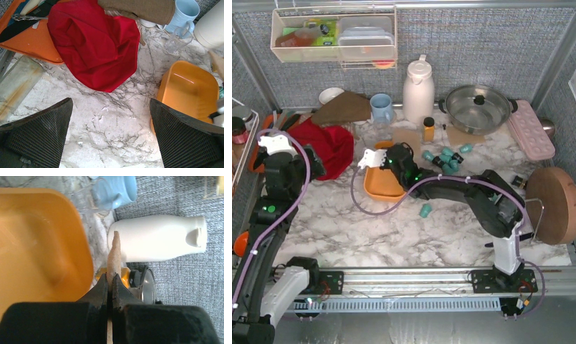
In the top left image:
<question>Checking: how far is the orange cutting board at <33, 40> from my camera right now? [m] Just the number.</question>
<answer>0.398</answer>
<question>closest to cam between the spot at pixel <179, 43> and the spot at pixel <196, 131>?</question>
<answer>spot at pixel <196, 131></answer>
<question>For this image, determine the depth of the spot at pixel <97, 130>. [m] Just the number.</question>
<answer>0.360</answer>
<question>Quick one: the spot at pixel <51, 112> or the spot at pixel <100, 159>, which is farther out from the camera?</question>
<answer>spot at pixel <100, 159></answer>
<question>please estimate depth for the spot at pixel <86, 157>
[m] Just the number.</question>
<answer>0.335</answer>
